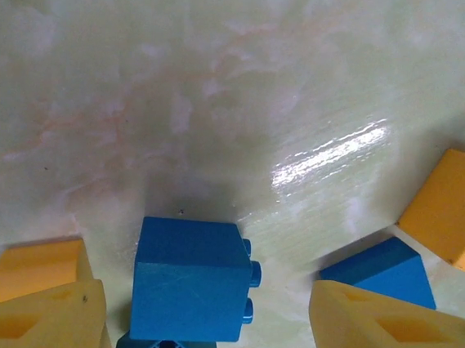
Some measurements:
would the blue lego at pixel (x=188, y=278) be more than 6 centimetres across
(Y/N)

N

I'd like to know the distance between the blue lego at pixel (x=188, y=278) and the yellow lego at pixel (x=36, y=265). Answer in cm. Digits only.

6.2

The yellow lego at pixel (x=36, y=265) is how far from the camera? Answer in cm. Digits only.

12.2

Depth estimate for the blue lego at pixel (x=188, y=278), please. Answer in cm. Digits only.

10.4

